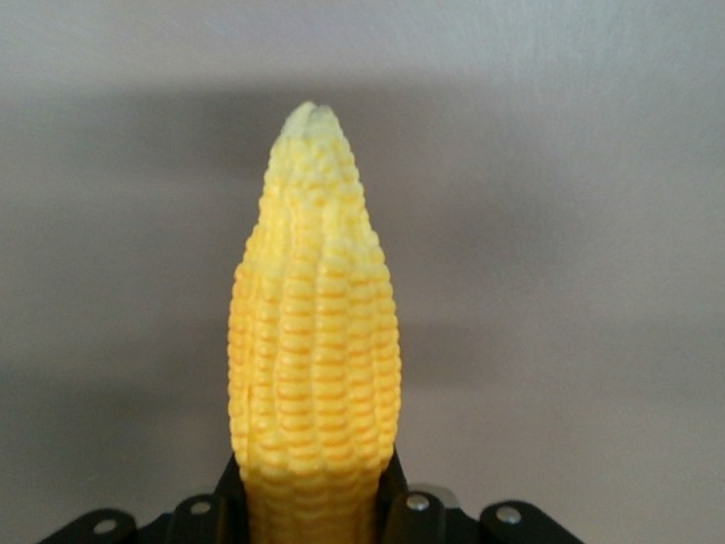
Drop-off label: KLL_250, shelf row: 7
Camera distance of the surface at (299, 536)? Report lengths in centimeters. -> Approximately 11.9 cm
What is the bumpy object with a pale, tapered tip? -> A corn cob
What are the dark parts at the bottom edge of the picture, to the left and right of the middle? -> They are the black jaws of a gripper.
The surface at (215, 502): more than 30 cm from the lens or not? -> No
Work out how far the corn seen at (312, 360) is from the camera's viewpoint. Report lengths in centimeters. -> Approximately 11.6 cm
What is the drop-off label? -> KLL_250
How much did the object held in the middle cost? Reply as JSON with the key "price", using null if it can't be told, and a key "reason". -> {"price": null, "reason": "The photo doesn't show what it cost."}
